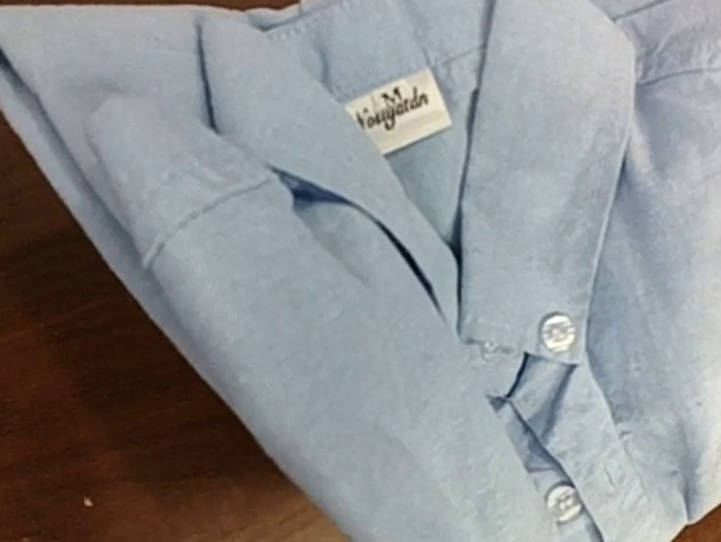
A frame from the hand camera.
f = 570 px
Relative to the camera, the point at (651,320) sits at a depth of 15 cm.
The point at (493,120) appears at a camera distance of 15 cm.
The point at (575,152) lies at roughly 15 cm from the camera.
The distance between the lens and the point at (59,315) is 24 cm.
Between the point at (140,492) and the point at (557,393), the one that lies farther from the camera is the point at (140,492).
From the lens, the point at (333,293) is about 9 cm away.
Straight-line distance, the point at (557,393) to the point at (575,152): 7 cm.
